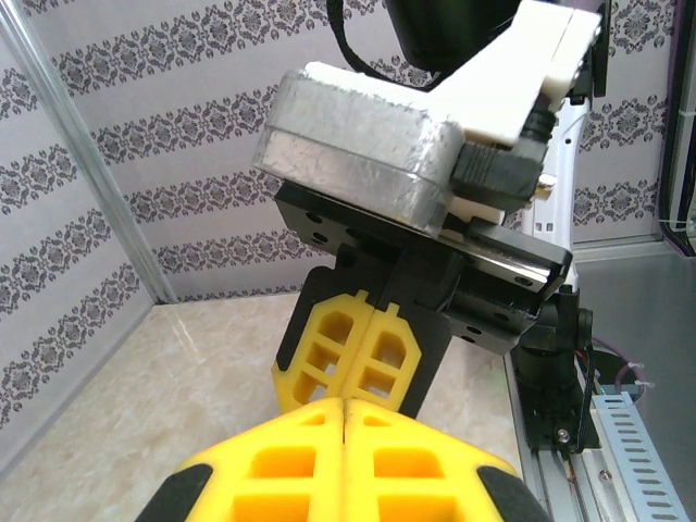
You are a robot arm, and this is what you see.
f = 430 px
**Question:** What's farther from the viewpoint: the point at (143,78) or the point at (549,382)?
**Answer:** point at (143,78)

**Question:** If you measured from the camera, would the point at (404,321) or the point at (465,325) be closer?
**Answer:** point at (404,321)

**Question:** What's the z-distance of the point at (517,413) from the camera? Give it in cm. Number only.
**Answer:** 50.0

**Question:** What distance separates the point at (184,493) from the camera? Give it in cm. Number only.
**Answer:** 5.8

**Question:** Camera distance of the point at (525,37)? Give it in cm. Number only.
**Answer:** 9.1

**Question:** Estimate the distance that separates the point at (465,325) and the point at (184,493). Give it in cm. Number only.
**Answer:** 13.6

